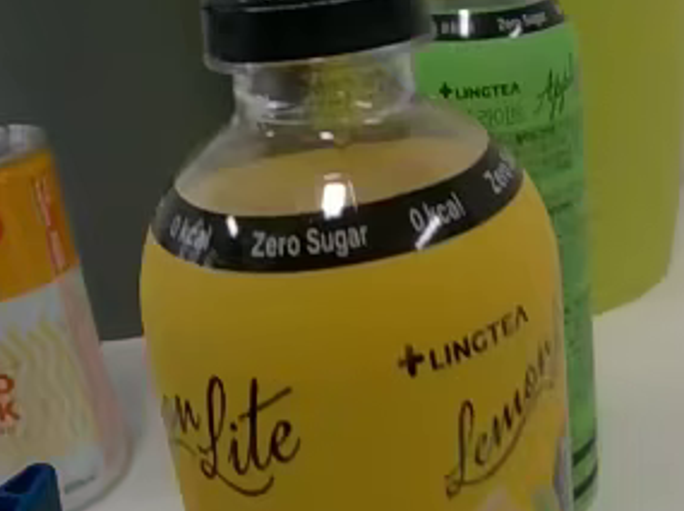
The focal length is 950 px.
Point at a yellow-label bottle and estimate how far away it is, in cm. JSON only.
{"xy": [375, 495], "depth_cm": 12.2}
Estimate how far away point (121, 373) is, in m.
0.431
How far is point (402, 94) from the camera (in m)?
0.129
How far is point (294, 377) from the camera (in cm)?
11.7
